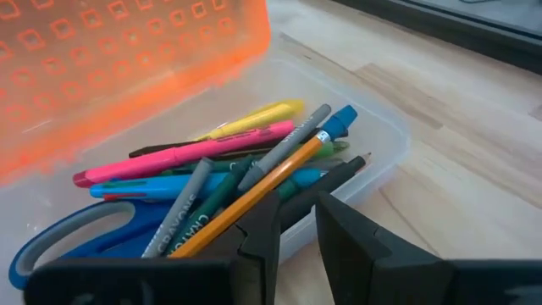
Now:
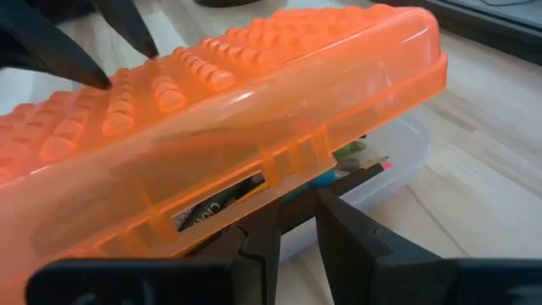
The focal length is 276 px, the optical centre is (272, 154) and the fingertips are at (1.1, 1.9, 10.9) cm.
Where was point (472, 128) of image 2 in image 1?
[438, 124]
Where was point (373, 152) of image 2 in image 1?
[356, 151]
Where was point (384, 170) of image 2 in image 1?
[366, 168]
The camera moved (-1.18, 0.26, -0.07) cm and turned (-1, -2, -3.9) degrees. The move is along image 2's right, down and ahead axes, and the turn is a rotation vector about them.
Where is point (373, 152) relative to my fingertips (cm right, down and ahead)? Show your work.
Same point in image 1: (356, 151)
Lens distortion: small
Corrected for the turn = (356, 151) rotated by (1, 2, 3.9) degrees = (367, 152)
Disparity in x = 367 - 373 = -6 px, too small to triangulate
Depth ≈ 17.5 cm
Right of the camera = (x - centre x) · depth / focal length = (373 - 272) · 17.5 / 276 = 6.4 cm
Down from the camera = (y - centre y) · depth / focal length = (152 - 154) · 17.5 / 276 = -0.1 cm
From the fingertips = (right, down, depth) - fingertips = (6.4, -0.1, 17.5) - (1.1, 1.9, 10.9) = (5.3, -2.0, 6.6) cm
If I closed now, would that point be between the fingertips? no
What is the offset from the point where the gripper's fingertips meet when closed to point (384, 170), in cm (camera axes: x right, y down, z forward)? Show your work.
Same point in image 1: (366, 168)
Lens distortion: small
Corrected for the turn = (366, 168) rotated by (1, 2, 3.9) degrees = (376, 170)
Disparity in x = 376 - 384 = -8 px, too small to triangulate
Depth ≈ 16.4 cm
Right of the camera = (x - centre x) · depth / focal length = (384 - 272) · 16.4 / 276 = 6.7 cm
Down from the camera = (y - centre y) · depth / focal length = (170 - 154) · 16.4 / 276 = 1.0 cm
From the fingertips = (right, down, depth) - fingertips = (6.7, 1.0, 16.4) - (1.1, 1.9, 10.9) = (5.6, -0.9, 5.5) cm
If I closed now, would that point be between the fingertips? no
